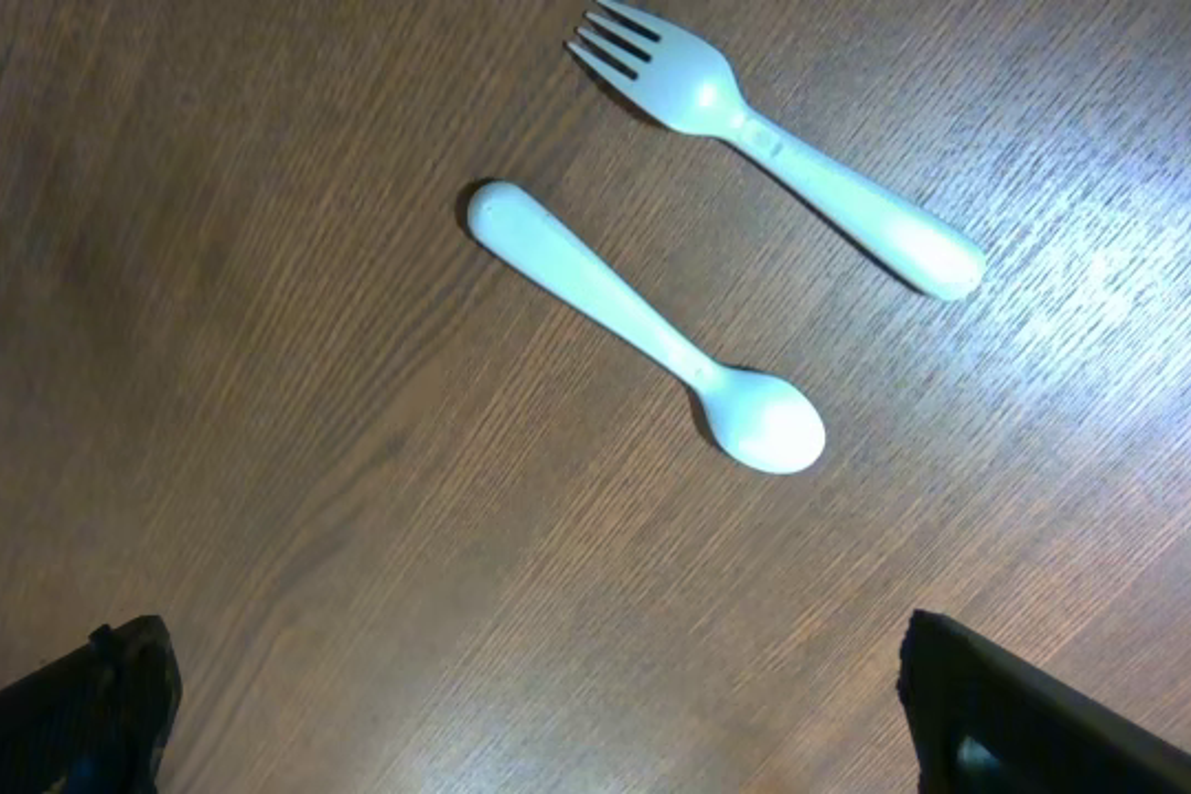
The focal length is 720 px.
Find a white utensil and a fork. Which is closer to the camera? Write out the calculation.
White utensil: pixel (764, 420), depth ≈ 25.9 cm
Fork: pixel (676, 80), depth ≈ 21.8 cm
Depths: 21.8 < 25.9
Closer to the camera: fork
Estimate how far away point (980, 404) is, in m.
0.266
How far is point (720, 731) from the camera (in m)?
0.321
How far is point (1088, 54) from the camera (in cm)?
22.4
